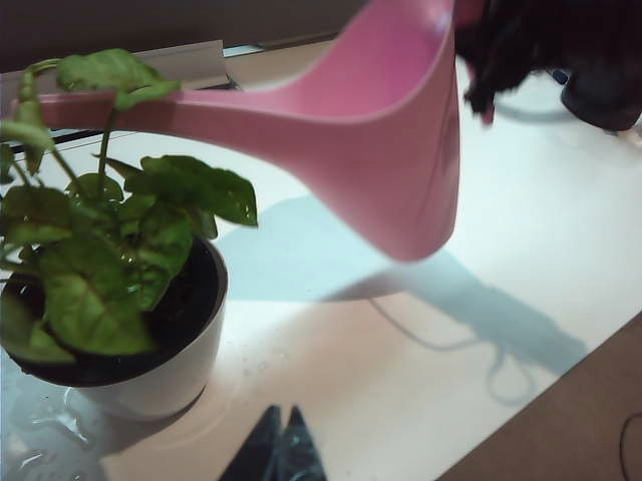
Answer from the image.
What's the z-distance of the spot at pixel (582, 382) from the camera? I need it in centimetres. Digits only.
134.6
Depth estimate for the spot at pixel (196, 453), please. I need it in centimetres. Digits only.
36.2
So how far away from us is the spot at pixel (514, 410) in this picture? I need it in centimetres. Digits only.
42.0
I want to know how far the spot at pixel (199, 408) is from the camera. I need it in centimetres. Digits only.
38.7
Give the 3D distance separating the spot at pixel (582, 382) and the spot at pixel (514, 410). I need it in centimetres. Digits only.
111.9
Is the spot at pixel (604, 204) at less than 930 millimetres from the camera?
Yep
